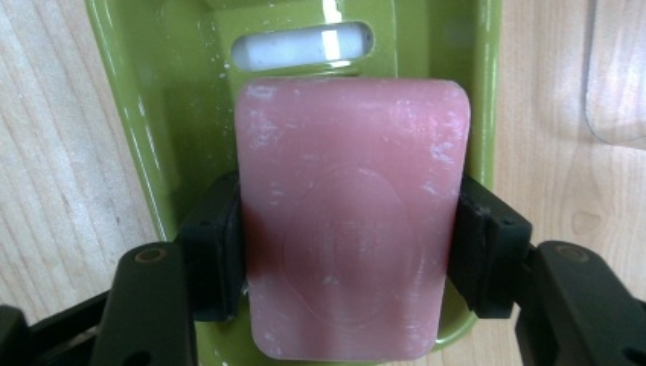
### Find the green soap dish. Give the pixel, then the depth in inches.
140,145, 3.0 inches

### Give a pixel on a pink soap bar, and its distance along the optical axis in inches.
351,221, 2.6 inches

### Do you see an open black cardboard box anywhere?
no

